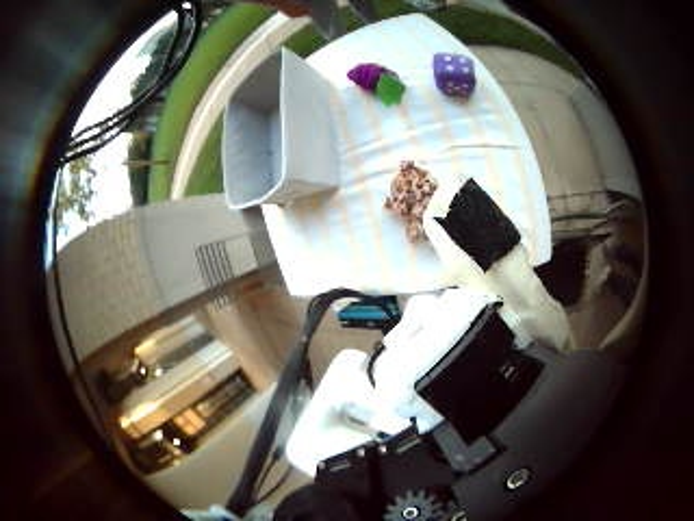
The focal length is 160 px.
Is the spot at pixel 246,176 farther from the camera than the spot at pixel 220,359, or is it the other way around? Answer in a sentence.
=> The spot at pixel 220,359 is further.
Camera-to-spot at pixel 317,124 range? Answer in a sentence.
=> That's 11 inches.
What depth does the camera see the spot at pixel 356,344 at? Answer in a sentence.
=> That's 62 inches.
